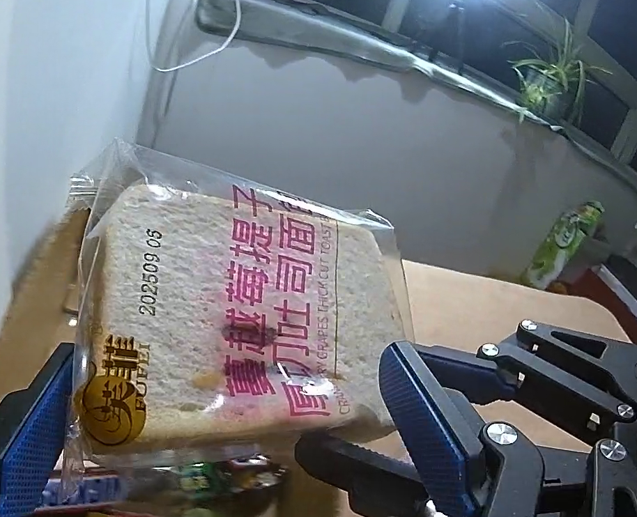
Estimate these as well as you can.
- the point at (263, 28)-to-point at (576, 240) depth gap: 37.5 cm
- estimated depth of the point at (0, 90): 11.5 cm
- the point at (327, 424) camera distance: 11.2 cm
- the point at (56, 313) range from camera: 23.6 cm
- the point at (209, 332) z distance from camera: 10.1 cm
- the point at (202, 191) camera depth: 11.3 cm
- the point at (0, 90) ↔ the point at (209, 332) distance: 11.9 cm
- the point at (576, 240) ↔ the point at (56, 313) distance: 121.6 cm
